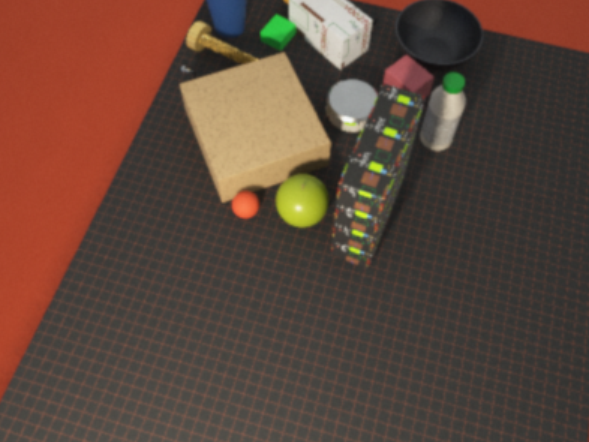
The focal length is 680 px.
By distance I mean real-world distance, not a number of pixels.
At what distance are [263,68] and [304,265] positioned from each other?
12.65 inches

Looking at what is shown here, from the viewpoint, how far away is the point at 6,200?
2.054 meters

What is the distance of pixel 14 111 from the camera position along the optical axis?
7.211ft

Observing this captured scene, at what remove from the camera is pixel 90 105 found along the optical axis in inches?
86.97

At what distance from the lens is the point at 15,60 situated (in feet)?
7.518

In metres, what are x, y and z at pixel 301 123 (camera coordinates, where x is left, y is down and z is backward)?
(-0.011, -0.146, -1.018)

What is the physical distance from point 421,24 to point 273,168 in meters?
0.406

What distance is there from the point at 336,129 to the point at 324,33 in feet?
0.543

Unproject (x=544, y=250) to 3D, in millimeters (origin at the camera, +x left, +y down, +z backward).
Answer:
(-367, 44, -999)

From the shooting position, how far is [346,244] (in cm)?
94.7

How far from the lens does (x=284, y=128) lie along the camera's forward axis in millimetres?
1014

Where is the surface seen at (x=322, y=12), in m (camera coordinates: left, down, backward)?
(-0.047, -0.344, -1.108)

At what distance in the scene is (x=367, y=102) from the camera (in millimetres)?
1075

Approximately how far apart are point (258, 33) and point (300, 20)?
84mm

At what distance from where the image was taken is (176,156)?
107.1cm

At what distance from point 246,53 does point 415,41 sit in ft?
0.973

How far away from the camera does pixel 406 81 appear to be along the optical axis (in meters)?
1.078
